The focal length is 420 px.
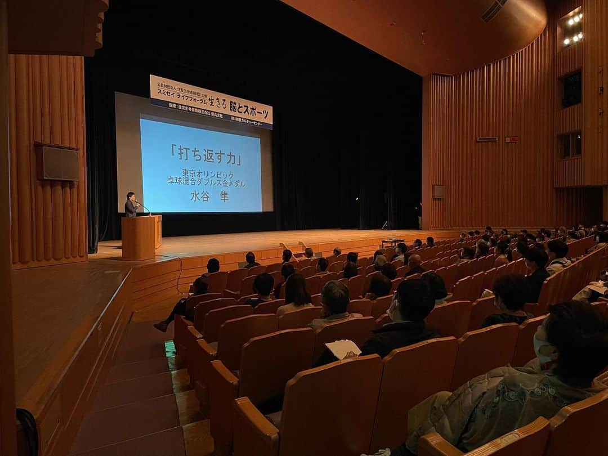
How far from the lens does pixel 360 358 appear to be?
4.46 feet

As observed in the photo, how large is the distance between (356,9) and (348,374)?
9.07 meters

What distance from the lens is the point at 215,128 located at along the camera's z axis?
36.5ft

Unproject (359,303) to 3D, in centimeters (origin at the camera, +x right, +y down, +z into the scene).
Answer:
(36, 49, 275)

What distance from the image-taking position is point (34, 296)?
3.61 meters

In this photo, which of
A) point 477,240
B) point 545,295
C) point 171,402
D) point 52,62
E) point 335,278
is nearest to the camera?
point 171,402

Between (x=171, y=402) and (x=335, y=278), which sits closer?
(x=171, y=402)

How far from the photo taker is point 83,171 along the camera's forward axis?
19.0ft

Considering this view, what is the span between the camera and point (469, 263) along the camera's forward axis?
477 cm

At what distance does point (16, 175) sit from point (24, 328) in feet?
10.2

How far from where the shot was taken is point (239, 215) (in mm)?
12844

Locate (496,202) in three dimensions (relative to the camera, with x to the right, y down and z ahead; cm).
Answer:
(602, -78, 1318)

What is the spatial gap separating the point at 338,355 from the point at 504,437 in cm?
74

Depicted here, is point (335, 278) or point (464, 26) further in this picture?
point (464, 26)

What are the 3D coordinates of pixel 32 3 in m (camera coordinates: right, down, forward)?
(-0.99, -0.82, 1.54)

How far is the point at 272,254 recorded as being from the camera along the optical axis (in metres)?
8.12

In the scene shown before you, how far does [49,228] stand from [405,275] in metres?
4.36

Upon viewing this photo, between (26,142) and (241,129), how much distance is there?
7.47 m

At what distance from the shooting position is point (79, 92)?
572 cm

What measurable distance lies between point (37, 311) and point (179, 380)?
124 cm

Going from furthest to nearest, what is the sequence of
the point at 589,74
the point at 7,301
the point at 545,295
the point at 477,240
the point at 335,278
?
the point at 589,74, the point at 477,240, the point at 335,278, the point at 545,295, the point at 7,301

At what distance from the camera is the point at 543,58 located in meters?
12.7

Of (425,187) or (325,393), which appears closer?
(325,393)
